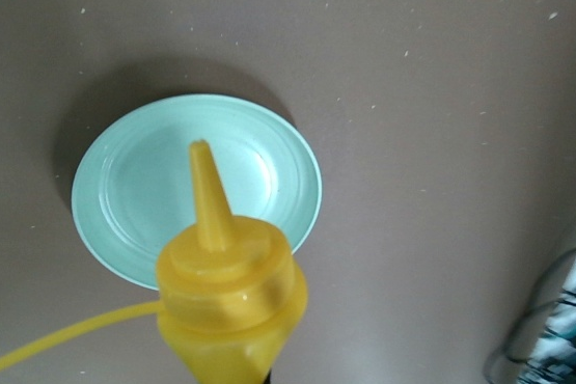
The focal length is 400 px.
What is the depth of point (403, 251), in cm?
46.9
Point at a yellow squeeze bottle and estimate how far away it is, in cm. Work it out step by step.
Position in the image: (230, 281)
Edges: (160, 289), (293, 327)
Apparent span = √((293 − 160)² + (327 − 289)²) = 138 px
Physical span ≈ 3.8 cm
Distance from the camera = focal length × physical span / apparent span = 400 × 3.8 / 138 = 11.0 cm
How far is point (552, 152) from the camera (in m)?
0.420
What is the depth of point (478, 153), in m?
0.395
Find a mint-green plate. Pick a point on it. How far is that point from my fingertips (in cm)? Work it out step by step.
Where the fingertips would meet: pixel (252, 370), depth ≈ 16.4 cm
Mint-green plate: pixel (132, 201), depth ≈ 32.6 cm
Forward = object depth − fingertip depth = 32.6 − 16.4 = 16.2 cm
Right of the fingertips ≈ -10.8 cm
Down from the fingertips ≈ -7.8 cm
Total distance = √(forward² + right² + down²) = √(16.2² + (-10.8)² + (-7.8)²) = 21.0 cm
